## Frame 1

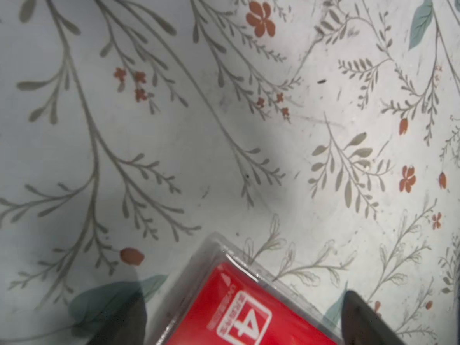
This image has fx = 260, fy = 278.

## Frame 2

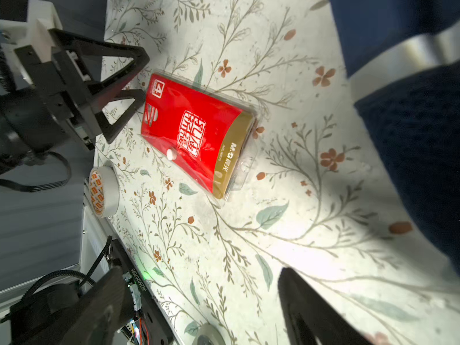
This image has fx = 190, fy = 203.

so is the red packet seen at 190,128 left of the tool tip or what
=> yep
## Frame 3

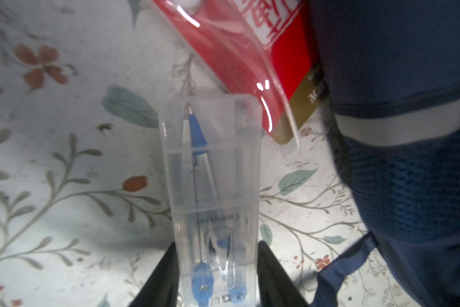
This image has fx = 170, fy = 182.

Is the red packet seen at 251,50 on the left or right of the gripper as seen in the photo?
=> right
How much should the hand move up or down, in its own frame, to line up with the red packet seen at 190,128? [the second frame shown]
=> up 3.2 centimetres
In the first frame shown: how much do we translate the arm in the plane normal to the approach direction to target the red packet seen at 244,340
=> right 0.2 centimetres, then down 2.4 centimetres
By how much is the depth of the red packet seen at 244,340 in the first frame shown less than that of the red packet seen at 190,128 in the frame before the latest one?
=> 9.1 centimetres
